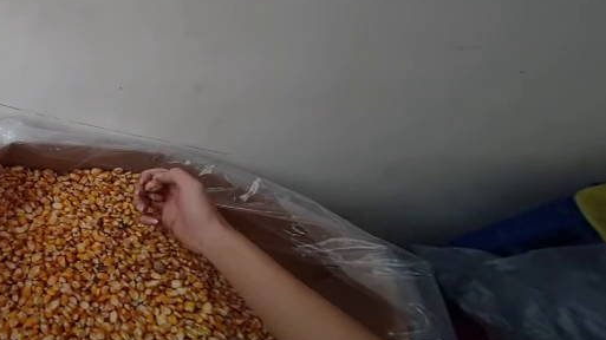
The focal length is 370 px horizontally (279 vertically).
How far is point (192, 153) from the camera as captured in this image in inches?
18.10

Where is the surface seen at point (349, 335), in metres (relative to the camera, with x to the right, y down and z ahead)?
(0.020, 0.132, 0.314)

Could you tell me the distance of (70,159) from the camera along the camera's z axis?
0.375 m

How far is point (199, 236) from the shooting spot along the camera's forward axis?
36.5 cm

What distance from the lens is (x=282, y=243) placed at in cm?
50.2

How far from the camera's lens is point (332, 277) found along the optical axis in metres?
0.475

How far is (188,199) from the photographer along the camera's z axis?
0.360m

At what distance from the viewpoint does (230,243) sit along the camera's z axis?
35.4 centimetres

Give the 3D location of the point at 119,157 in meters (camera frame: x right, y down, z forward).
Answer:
(-0.175, -0.010, 0.419)

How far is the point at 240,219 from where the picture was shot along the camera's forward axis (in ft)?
1.640

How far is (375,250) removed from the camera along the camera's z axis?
485 millimetres

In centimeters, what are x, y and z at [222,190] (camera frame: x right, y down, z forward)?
(-7.1, 3.4, 46.2)
